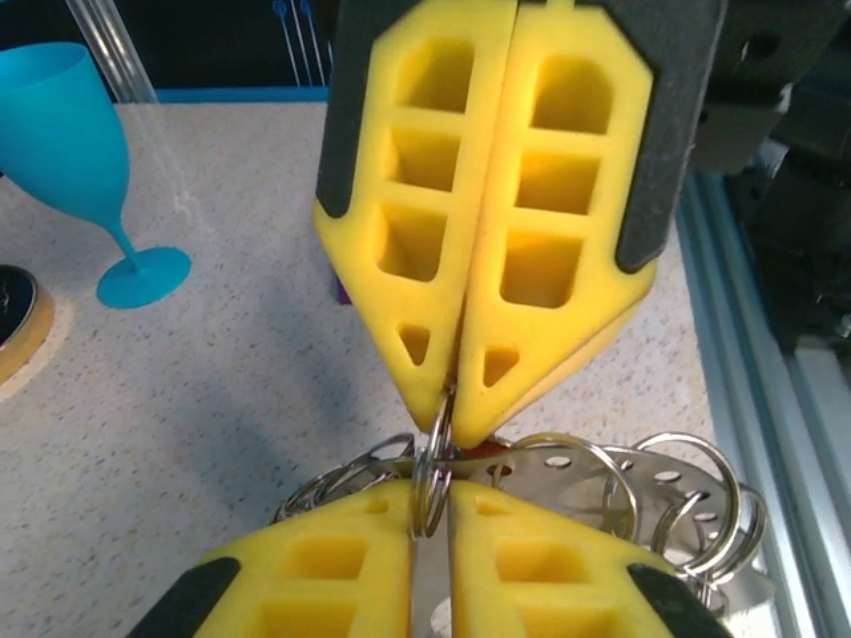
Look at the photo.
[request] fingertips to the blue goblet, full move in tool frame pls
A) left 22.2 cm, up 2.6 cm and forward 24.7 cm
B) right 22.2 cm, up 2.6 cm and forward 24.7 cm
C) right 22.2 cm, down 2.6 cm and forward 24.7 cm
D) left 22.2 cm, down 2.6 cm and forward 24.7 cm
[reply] A) left 22.2 cm, up 2.6 cm and forward 24.7 cm
